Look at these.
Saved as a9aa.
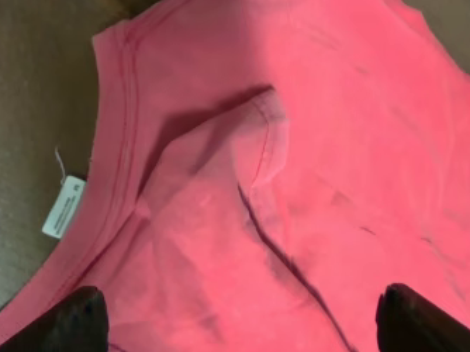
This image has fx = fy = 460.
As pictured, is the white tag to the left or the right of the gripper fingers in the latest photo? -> Left
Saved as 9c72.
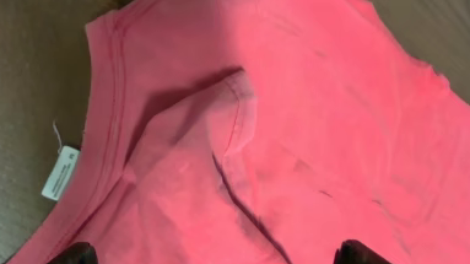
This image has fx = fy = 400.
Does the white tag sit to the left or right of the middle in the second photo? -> Left
